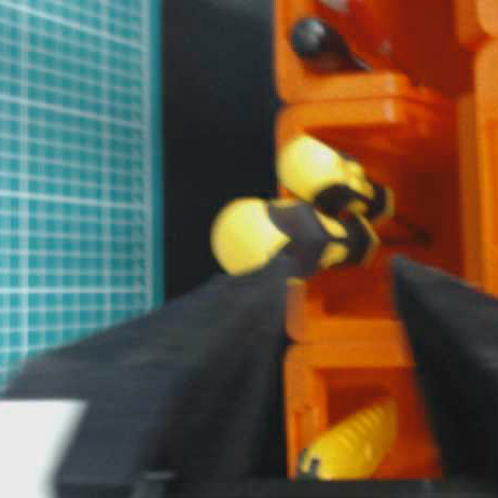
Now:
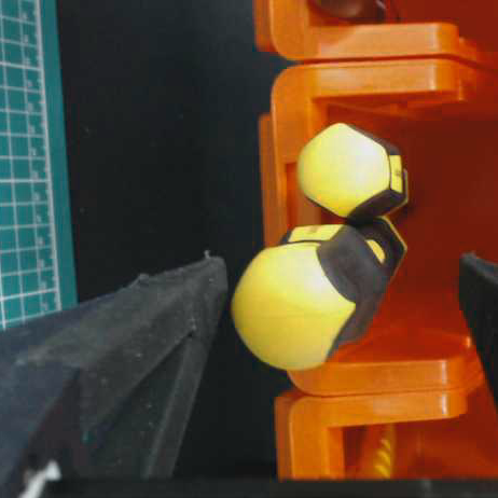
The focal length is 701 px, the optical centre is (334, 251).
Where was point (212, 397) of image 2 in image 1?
[276, 399]
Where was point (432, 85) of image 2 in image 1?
[388, 118]
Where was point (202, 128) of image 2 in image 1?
[274, 178]
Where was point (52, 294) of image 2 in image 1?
[145, 293]
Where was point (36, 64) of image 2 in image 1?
[142, 124]
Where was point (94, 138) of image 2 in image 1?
[184, 180]
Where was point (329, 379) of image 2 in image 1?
[315, 331]
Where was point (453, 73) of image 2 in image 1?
[403, 109]
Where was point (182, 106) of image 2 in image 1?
[258, 160]
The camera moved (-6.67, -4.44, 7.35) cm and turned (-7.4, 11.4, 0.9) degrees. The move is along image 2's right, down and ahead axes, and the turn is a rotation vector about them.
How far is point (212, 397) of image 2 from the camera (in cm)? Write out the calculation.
In image 1: (276, 399)
Lens distortion: small
Corrected for the turn = (276, 399) rotated by (7.4, -11.4, -0.9) degrees = (135, 312)
Shift in y = 312 - 397 = -85 px
Pixels from centre = 312 - 251 = 61 px
Depth = (focal length × move down - pixels from centre × move ahead) / shift = (701 × (-4.44) - 61 × 7.35) / (-85) = (-3112.44 - 448.35) / (-85) = -3560.79 / (-85) = 41.9 cm
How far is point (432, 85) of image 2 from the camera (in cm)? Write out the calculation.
In image 1: (388, 118)
Lens distortion: small
Corrected for the turn = (388, 118) rotated by (7.4, -11.4, -0.9) degrees = (244, 20)
Shift in x = 244 - 432 = -188 px
Pixels from centre = 244 - 334 = -90 px
Depth = (focal length × move right - pixels from centre × move ahead) / shift = (701 × (-6.67) - (-90) × 7.35) / (-188) = (-4675.67 - (-661.5)) / (-188) = -4014.17 / (-188) = 21.4 cm
